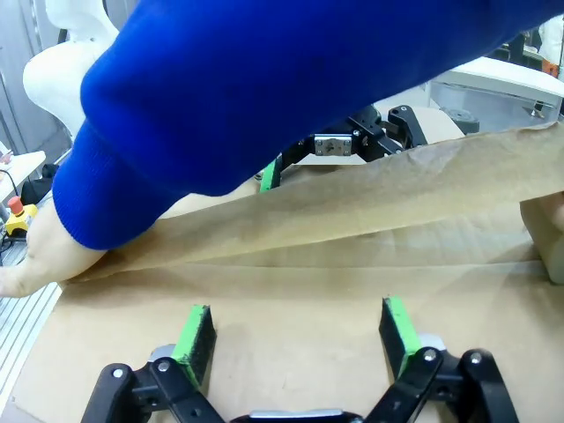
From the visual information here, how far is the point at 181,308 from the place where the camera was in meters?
0.284

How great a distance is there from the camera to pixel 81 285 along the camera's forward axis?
1.035 feet

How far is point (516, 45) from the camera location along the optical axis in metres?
4.083

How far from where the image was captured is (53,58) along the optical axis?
1.230ft

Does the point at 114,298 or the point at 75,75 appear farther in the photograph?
the point at 75,75

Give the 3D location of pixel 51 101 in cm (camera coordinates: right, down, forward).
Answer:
(-38.8, -19.9, 40.5)

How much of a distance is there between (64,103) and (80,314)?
0.373 metres

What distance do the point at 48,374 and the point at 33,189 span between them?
82.5 centimetres

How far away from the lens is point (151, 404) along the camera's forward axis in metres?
0.109

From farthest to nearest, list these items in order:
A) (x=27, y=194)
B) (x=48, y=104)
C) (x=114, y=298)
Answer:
1. (x=27, y=194)
2. (x=48, y=104)
3. (x=114, y=298)

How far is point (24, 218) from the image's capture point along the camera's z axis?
1.883 feet

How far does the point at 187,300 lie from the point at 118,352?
0.085 metres

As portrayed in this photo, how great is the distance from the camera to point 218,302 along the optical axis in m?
0.283

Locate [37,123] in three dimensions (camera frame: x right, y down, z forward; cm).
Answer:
(-259.9, -102.2, 252.8)

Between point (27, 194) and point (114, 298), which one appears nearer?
point (114, 298)

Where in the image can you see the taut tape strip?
(369, 212)

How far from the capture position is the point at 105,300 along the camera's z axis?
0.296m

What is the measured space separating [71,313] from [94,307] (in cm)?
3.1
